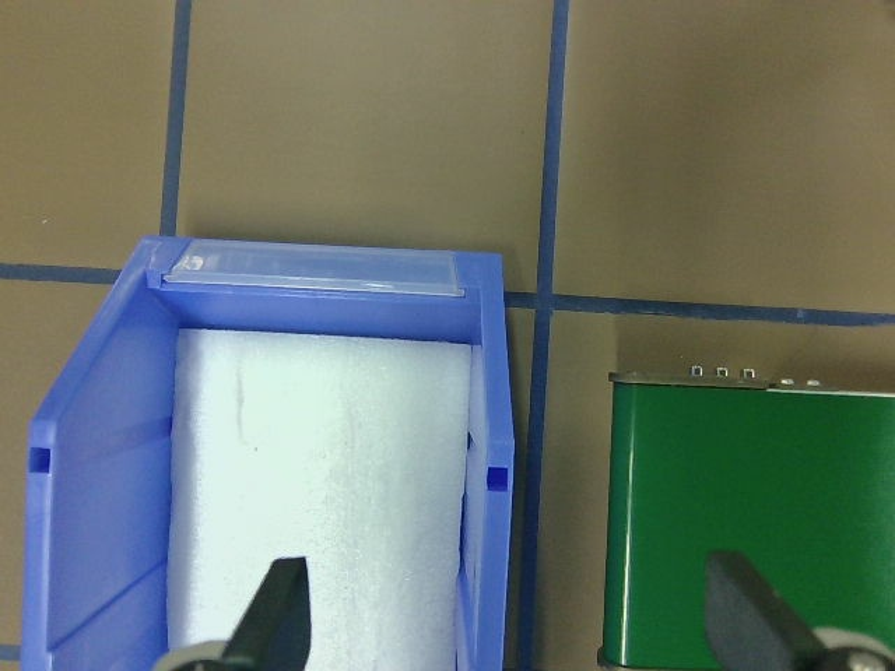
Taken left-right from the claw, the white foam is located 9cm left.
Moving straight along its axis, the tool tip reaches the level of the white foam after 21cm.
